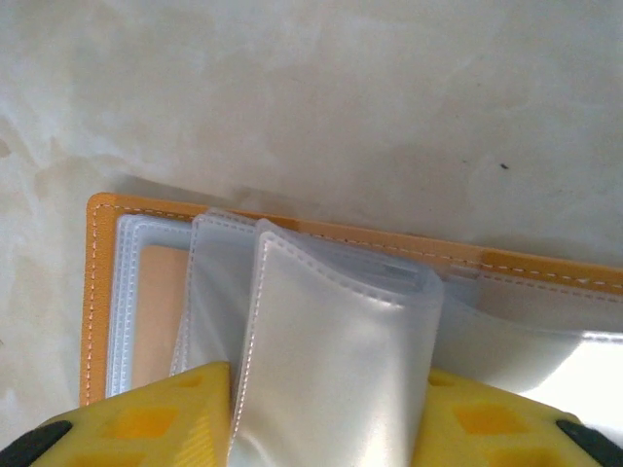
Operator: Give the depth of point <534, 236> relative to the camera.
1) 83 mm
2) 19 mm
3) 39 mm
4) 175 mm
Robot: 1
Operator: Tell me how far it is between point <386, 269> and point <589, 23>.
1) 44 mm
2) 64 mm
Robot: 2
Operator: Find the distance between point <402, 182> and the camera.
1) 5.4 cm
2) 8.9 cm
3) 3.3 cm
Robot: 2
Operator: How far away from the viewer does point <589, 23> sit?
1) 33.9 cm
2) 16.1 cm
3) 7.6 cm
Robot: 3
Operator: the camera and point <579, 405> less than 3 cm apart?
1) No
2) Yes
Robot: 1
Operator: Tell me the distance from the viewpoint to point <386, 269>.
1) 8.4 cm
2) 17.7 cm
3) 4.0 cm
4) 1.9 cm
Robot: 1
